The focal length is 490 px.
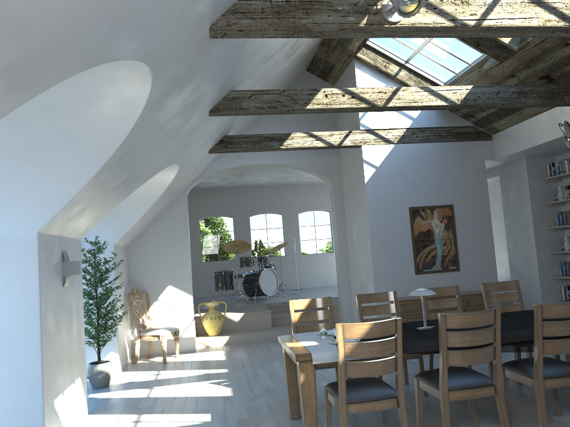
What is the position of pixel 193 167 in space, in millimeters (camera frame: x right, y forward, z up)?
(-1361, 7383, 687)

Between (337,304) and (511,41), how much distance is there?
17.9 feet

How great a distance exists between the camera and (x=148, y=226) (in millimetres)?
8274

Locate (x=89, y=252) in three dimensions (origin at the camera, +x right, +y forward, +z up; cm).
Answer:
(-246, 622, -49)

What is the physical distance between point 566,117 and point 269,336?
18.6 feet

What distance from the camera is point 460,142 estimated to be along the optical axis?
7.91 meters

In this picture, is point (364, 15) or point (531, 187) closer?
point (364, 15)

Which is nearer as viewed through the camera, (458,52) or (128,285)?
(458,52)

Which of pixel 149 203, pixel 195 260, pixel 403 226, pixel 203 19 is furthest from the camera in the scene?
pixel 195 260

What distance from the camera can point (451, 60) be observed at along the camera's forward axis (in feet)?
23.5

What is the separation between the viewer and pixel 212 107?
5.33 metres

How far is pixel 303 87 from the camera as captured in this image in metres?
8.92

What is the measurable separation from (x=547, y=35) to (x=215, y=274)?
8.66m

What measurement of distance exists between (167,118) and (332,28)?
1633 mm

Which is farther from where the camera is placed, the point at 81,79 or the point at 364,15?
the point at 364,15

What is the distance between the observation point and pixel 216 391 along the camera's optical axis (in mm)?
5620

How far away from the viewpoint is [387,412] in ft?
14.7

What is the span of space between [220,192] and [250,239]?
154 cm

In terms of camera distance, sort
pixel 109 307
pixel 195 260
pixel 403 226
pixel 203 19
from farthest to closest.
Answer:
1. pixel 195 260
2. pixel 403 226
3. pixel 109 307
4. pixel 203 19

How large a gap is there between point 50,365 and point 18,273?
794 mm

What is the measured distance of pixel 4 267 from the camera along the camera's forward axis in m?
3.83

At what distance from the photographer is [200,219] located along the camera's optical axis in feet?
44.7

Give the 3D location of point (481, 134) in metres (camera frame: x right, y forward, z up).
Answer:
(3.19, 8.00, 1.28)
